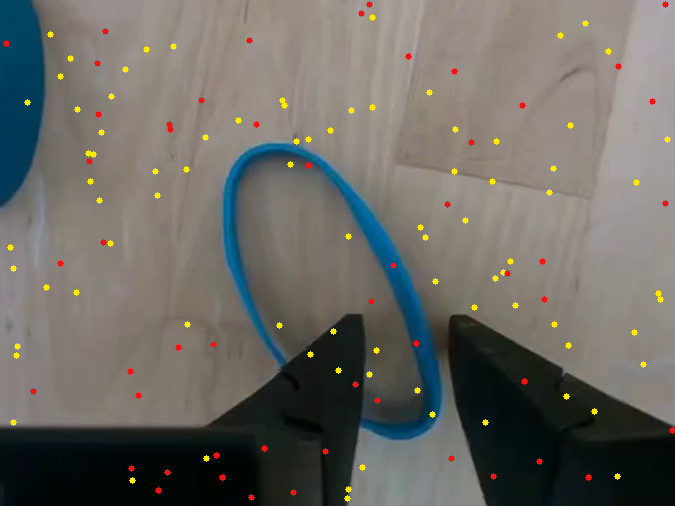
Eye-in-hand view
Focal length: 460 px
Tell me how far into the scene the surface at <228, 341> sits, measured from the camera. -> 9.1cm.
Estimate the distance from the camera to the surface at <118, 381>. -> 9.2cm.
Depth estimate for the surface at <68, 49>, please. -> 9.2cm.
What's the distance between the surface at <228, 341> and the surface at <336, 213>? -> 3.3cm.
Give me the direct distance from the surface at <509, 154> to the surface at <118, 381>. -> 9.1cm.
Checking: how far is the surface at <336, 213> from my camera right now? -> 9.4cm.
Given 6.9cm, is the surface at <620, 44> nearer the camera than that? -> No.
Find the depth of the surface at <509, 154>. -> 9.3cm.
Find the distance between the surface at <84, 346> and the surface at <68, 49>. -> 5.8cm.
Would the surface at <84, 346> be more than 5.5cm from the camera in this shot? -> Yes.
